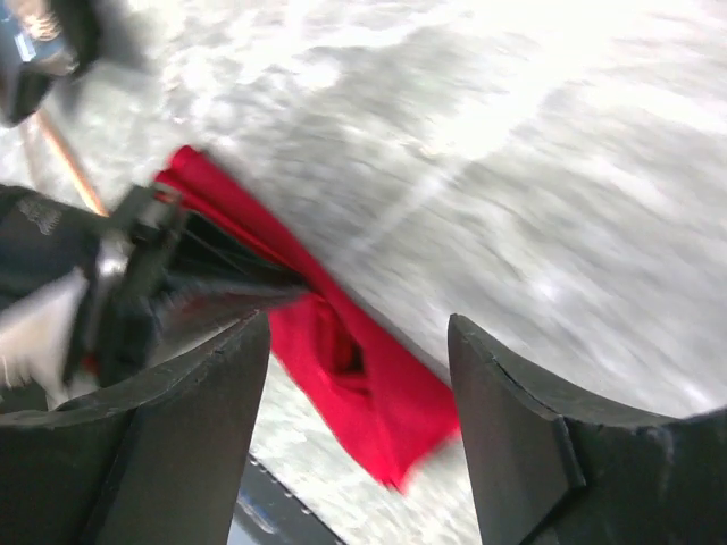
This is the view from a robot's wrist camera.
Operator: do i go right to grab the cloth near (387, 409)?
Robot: yes
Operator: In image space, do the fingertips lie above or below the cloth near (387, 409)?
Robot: above
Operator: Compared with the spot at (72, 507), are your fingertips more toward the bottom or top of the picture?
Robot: top
